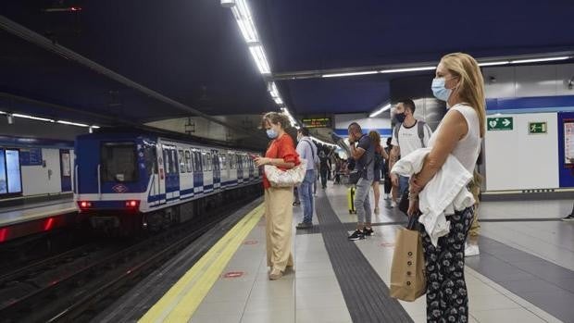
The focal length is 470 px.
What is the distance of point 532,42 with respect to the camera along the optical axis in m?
10.9

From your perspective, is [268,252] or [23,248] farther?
[23,248]

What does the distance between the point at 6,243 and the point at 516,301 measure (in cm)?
1030

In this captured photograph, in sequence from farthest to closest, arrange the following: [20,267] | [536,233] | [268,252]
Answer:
[20,267] > [536,233] > [268,252]

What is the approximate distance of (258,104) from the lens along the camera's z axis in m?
23.3

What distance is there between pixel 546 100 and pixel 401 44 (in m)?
4.02

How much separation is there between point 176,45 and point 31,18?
3265 mm

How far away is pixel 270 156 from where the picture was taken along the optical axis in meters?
4.95

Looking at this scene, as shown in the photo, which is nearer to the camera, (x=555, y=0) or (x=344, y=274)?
(x=344, y=274)

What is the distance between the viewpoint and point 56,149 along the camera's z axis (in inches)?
803

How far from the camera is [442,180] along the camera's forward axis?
2.21 m

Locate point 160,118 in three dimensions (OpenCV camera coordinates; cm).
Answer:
(-725, -244, 2691)

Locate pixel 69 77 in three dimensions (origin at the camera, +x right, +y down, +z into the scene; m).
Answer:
(-6.33, -2.46, 13.67)

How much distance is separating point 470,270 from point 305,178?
3.92 meters

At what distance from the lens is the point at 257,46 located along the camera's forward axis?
985 cm

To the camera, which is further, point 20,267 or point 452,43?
point 452,43

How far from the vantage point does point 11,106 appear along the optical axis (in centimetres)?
1491

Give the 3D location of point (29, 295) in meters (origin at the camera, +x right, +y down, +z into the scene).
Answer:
(-3.51, 1.83, 6.38)

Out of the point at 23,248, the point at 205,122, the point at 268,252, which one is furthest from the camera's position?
the point at 205,122

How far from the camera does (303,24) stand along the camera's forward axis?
9.06 meters

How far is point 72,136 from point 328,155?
11.7m

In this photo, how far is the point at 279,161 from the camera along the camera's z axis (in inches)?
187

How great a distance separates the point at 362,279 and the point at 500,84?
889 cm
